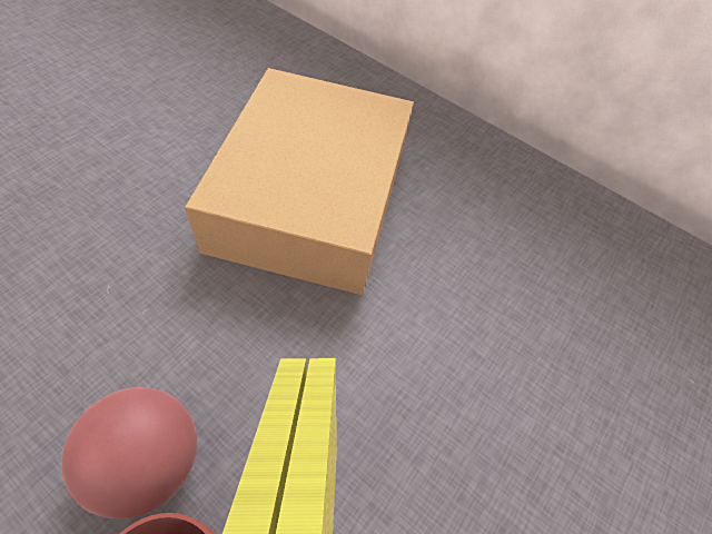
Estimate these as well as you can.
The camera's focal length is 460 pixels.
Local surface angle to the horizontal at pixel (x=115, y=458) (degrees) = 21
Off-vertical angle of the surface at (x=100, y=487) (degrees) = 48
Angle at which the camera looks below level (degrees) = 57
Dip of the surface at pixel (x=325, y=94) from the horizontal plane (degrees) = 0
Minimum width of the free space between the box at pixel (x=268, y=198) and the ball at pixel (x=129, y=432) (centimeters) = 11.6
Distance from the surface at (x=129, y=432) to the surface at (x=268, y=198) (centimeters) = 17.1
